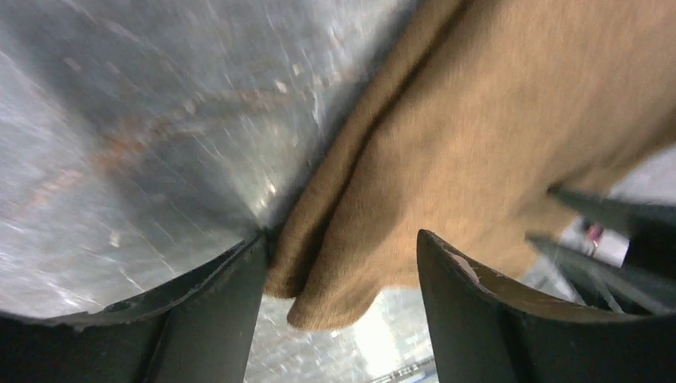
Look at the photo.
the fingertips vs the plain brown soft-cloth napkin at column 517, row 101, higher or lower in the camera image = lower
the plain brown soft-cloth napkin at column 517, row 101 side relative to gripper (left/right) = right
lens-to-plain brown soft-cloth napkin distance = 6.0 inches
